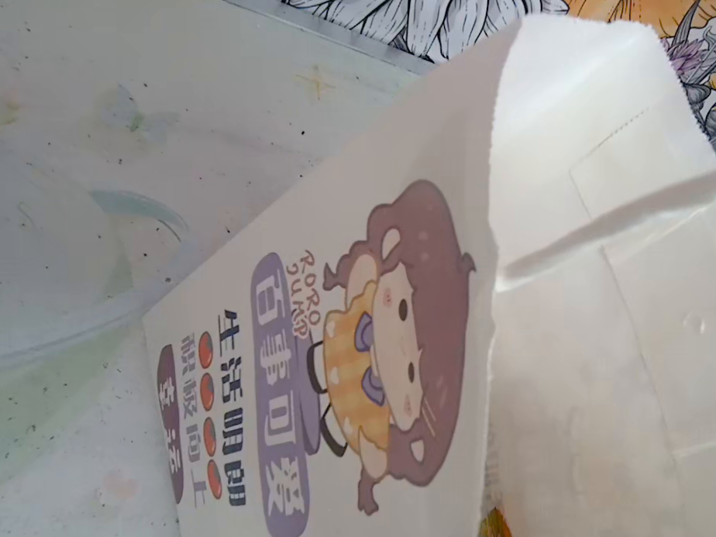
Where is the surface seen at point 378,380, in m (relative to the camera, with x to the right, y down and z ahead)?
(0.006, 0.026, 0.129)

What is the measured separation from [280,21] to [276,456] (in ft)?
1.334

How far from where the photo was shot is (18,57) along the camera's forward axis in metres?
0.379

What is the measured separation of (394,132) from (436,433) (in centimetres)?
6.8

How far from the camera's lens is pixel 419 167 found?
120 mm

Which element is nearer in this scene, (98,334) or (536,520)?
(536,520)

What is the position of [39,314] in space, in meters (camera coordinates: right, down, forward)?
(-0.165, 0.024, 0.326)

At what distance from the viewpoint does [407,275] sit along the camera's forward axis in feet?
0.392

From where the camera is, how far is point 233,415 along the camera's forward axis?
22.0 centimetres

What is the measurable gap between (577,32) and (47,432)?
0.306 m

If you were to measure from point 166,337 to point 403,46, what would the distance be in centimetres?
39.1

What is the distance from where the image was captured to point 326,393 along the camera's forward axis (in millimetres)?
154

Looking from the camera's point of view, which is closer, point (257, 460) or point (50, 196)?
point (257, 460)

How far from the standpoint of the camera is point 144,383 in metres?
0.331

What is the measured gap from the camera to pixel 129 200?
0.369m

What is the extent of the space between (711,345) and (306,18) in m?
0.450

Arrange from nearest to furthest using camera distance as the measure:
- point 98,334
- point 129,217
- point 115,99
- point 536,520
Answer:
1. point 536,520
2. point 98,334
3. point 129,217
4. point 115,99

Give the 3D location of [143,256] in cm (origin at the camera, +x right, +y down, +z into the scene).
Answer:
(-12.5, -0.6, 35.8)

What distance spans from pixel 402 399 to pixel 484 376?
0.098ft

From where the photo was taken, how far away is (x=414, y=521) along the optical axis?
0.369ft

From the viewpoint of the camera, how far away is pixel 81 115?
0.379 m

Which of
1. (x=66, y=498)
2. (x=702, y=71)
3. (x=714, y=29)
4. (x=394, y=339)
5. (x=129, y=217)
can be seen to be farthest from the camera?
(x=702, y=71)

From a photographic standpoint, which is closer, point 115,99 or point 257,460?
point 257,460
